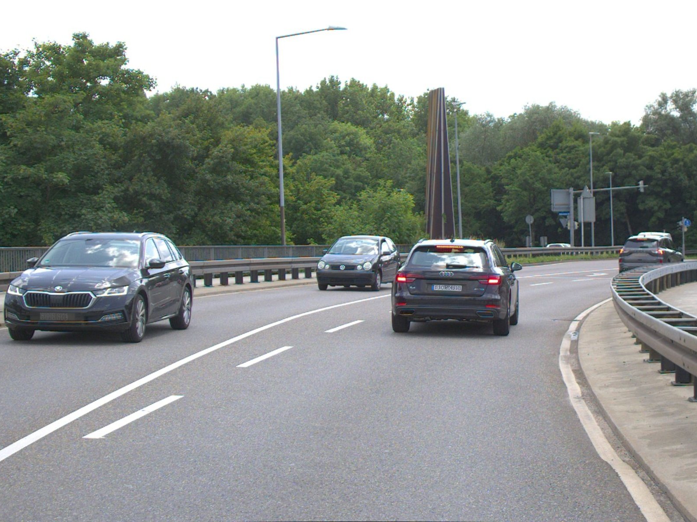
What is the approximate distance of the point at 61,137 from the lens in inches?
1943

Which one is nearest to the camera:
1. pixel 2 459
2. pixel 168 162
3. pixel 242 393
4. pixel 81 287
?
pixel 2 459

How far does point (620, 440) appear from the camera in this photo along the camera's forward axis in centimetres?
1128

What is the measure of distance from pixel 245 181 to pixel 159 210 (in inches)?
129

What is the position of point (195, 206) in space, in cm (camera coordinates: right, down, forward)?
(-538, -190, 5264)

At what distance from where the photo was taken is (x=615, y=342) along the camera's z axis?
798 inches

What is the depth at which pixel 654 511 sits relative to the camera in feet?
27.3

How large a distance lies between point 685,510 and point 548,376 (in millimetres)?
8040

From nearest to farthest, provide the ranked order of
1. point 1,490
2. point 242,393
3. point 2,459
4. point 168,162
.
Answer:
point 1,490 < point 2,459 < point 242,393 < point 168,162

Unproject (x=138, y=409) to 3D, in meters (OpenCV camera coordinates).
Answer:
(-1.79, 1.26, 12.77)

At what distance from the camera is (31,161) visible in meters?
51.2

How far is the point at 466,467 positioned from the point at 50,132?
42243 mm

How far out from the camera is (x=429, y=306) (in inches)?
843

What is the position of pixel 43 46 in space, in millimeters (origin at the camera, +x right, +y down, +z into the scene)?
(-11949, -8335, 58459)

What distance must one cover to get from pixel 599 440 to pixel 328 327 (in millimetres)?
12645

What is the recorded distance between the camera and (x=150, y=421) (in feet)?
39.5

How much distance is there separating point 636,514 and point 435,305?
13092 mm

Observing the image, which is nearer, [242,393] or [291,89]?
[242,393]

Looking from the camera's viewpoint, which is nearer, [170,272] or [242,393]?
[242,393]

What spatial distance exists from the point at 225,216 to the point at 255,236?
11.8 ft

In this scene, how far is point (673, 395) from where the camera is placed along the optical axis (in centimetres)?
1342

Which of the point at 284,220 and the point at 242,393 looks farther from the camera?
the point at 284,220

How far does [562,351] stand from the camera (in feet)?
64.7
